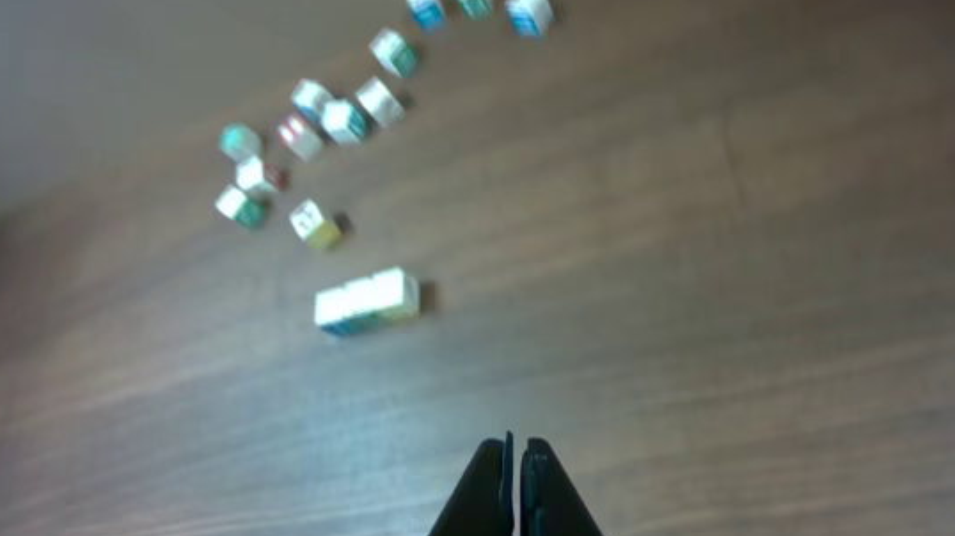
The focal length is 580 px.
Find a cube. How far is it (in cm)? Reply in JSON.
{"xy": [316, 228], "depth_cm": 55.6}
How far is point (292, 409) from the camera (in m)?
0.511
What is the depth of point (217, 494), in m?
0.504
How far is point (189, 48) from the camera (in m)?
0.687
